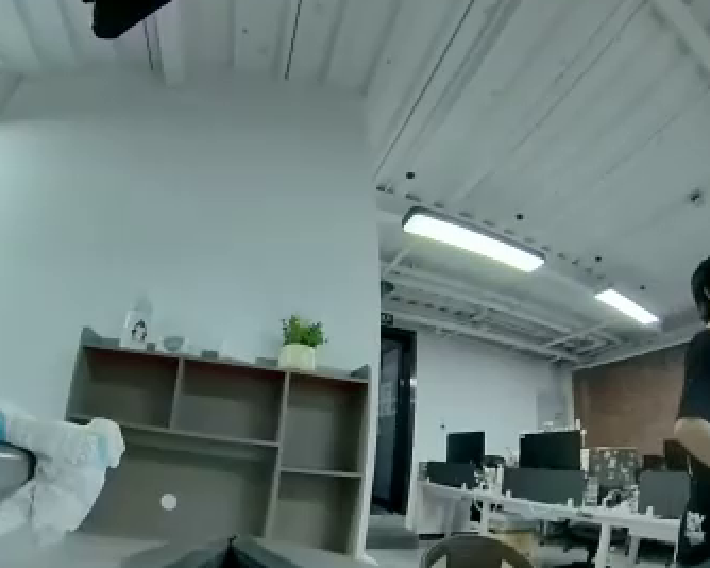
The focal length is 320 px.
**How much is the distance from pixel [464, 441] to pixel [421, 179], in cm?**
263.8

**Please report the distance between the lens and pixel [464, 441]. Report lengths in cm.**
336.1

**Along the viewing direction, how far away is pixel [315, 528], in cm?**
82.2

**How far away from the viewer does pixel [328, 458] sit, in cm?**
93.9

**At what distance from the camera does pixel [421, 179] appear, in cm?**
254.7

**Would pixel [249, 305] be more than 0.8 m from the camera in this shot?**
yes

